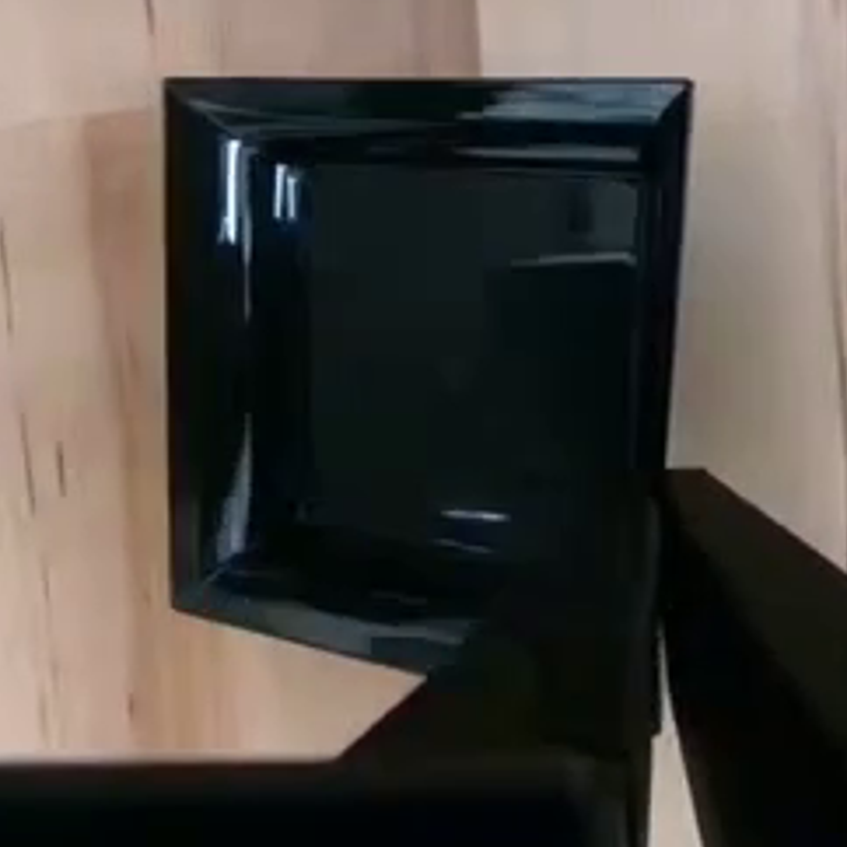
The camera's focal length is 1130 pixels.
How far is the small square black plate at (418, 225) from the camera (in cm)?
12.7
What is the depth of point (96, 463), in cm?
15.3
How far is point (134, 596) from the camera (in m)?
0.154
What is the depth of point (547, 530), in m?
0.122
